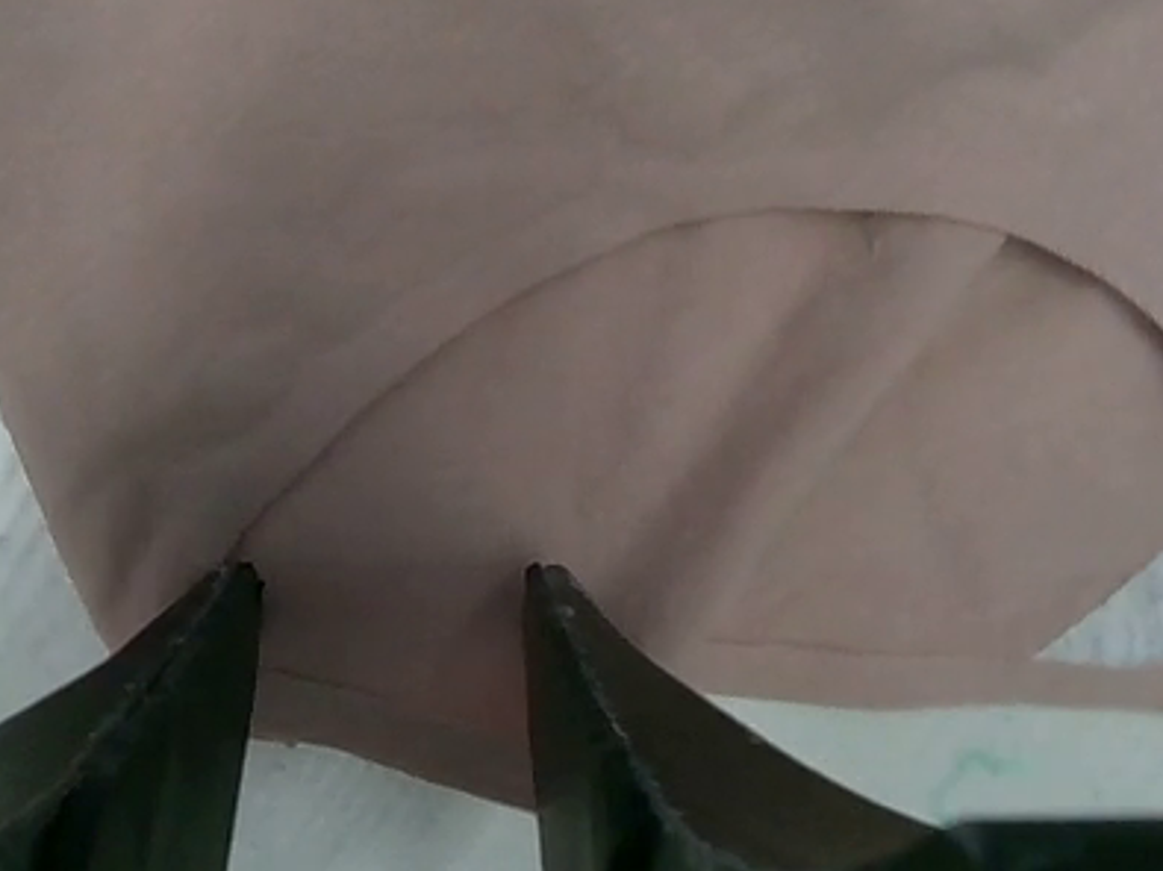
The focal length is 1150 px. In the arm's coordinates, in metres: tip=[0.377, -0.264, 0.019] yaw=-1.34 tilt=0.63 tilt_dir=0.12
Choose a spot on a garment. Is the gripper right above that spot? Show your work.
Garment: at (737, 148)
Spot straight below the gripper: (392, 567)
Offset right in the picture ≈ 0.044 m
Offset up in the picture ≈ 0.055 m
Picture right, in the arm's axes = (cos(yaw), sin(yaw)) = (cos(-1.34), sin(-1.34)) = (0.229, -0.973)
Picture up, in the arm's axes = (-sin(yaw), cos(yaw)) = (0.973, 0.229)
Move = offset right × picture right + offset up × picture up = 0.044 × (0.229, -0.973) + 0.055 × (0.973, 0.229) = (0.064, -0.030) m
Target = tip + move = (0.377, -0.264) + (0.064, -0.030) = (0.441, -0.294) m
Distance to move = √(0.064² + (-0.030)²) = 0.071 m
Lined up (within 0.02 m)? 0.071 ≥ 0.02, so no
